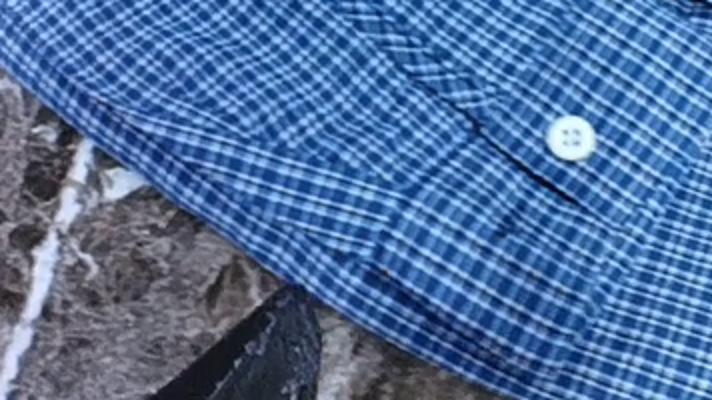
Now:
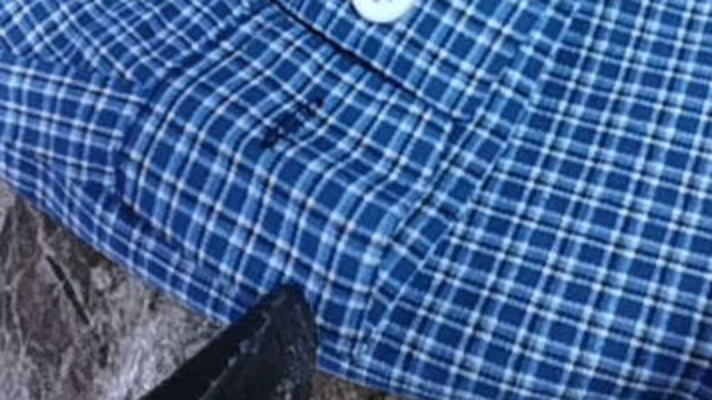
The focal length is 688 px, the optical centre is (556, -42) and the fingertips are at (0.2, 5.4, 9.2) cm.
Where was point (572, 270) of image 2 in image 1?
[689, 328]
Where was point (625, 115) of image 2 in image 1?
out of view
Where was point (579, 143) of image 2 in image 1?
[689, 249]
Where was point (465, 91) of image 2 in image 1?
[624, 210]
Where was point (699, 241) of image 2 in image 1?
out of view
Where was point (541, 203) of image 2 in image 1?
[666, 286]
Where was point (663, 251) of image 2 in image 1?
out of view
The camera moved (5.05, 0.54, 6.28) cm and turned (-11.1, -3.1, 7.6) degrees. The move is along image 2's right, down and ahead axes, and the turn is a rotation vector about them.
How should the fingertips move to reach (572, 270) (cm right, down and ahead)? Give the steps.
Match in image 1: (689, 328)
Lens distortion: too large to triangulate
Estimated depth ≈ 11.1 cm
Right of the camera ≈ 0.3 cm
Down from the camera ≈ 5.4 cm
Offset = (right, down, depth) - fingertips = (0.3, 5.4, 11.1) - (0.2, 5.4, 9.2) = (0.1, 0.0, 1.9) cm
Would closing now pinch that exact spot? no
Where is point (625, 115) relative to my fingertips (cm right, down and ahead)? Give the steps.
Match in image 1: out of view, so can't triangulate
Estimated depth ≈ 12.5 cm
Right of the camera = (x - centre x) · depth / focal length = (625 - 556) · 12.5 / 688 = 1.3 cm
Down from the camera = (y - centre y) · depth / focal length = (115 - (-42)) · 12.5 / 688 = 2.9 cm
Offset = (right, down, depth) - fingertips = (1.3, 2.9, 12.5) - (0.2, 5.4, 9.2) = (1.1, -2.5, 3.3) cm
Would closing now pinch that exact spot? no
